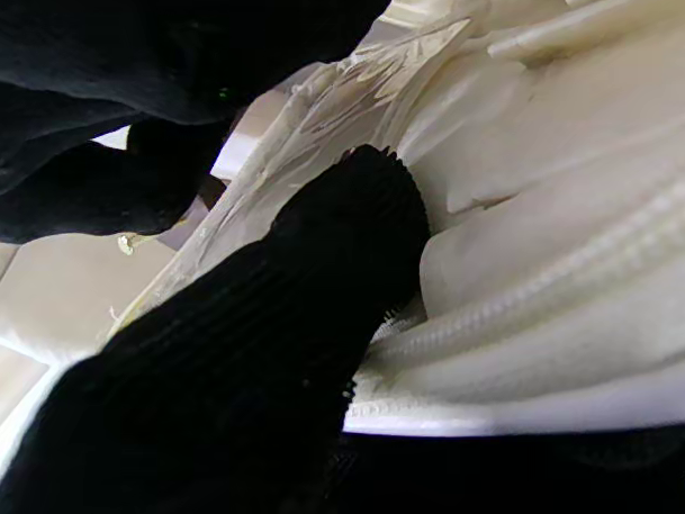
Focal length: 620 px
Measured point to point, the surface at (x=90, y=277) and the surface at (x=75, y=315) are 0.037 m apart.
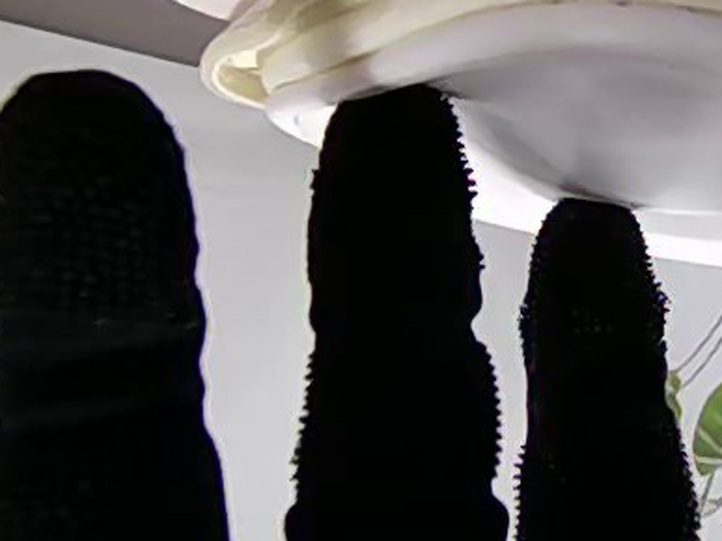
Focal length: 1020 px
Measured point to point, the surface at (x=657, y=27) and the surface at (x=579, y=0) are 0.008 m apart.
